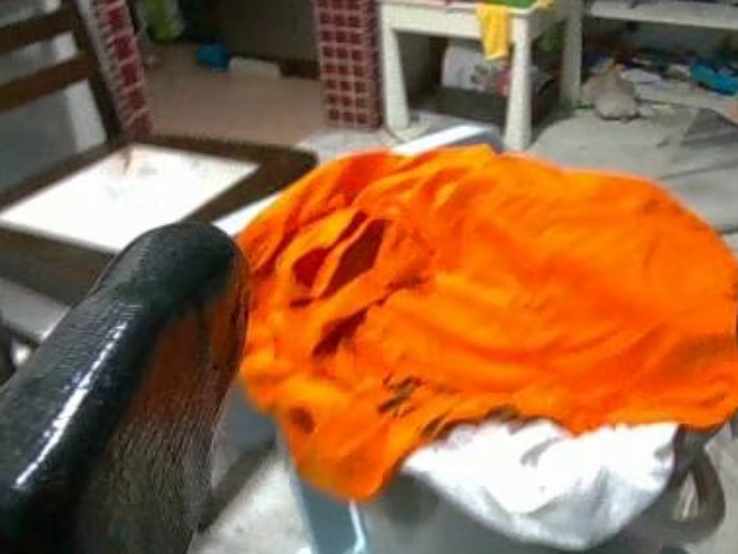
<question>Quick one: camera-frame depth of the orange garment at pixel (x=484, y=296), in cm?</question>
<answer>56.6 centimetres</answer>
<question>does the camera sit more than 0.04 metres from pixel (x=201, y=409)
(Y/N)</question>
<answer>Y</answer>
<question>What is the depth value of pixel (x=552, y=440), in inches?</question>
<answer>18.0 inches</answer>
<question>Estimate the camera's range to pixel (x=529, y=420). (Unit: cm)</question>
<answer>46.6 centimetres</answer>
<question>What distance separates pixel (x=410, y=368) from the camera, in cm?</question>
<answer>52.9 centimetres</answer>
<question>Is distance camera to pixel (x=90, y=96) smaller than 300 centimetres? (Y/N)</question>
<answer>Y</answer>
